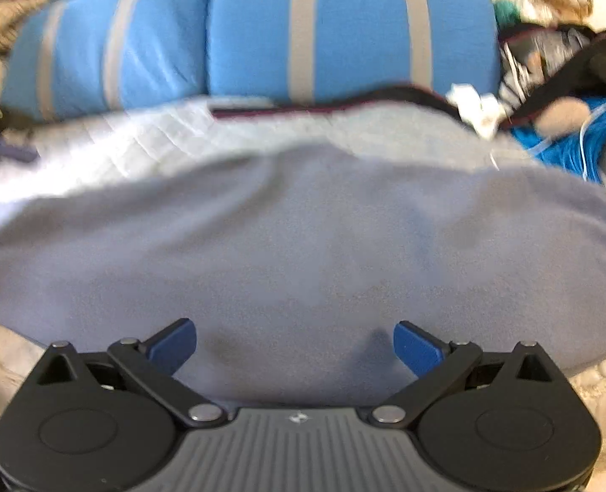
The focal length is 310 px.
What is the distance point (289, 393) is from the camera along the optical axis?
12.8cm

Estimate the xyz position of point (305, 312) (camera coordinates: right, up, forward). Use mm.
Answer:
(2, -33, 156)

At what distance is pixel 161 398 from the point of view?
5.9 cm

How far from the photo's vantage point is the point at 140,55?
48.0cm

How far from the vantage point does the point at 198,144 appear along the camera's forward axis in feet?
1.252

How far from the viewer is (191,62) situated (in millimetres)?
508

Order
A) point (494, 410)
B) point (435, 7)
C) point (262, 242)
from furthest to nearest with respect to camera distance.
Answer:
point (435, 7), point (262, 242), point (494, 410)

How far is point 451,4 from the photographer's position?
0.422m

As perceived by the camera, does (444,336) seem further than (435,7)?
No

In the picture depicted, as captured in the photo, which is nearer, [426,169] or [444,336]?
[444,336]

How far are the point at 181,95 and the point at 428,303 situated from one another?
57.6cm

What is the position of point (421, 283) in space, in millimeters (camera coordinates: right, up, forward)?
(67, -21, 166)

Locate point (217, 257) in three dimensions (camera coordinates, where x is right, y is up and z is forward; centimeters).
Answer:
(-5.0, -0.7, 17.8)

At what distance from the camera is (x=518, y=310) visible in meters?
0.147

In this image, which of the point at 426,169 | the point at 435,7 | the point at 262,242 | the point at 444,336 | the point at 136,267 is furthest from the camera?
the point at 435,7

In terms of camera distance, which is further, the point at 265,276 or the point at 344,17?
the point at 344,17

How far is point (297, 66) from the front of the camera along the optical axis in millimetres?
499

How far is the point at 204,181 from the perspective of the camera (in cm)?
22.4

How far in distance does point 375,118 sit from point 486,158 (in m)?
0.179

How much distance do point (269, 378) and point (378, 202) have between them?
0.147 m

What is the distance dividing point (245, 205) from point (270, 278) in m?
0.065

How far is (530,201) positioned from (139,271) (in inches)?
11.60

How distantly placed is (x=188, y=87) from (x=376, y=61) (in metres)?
0.357
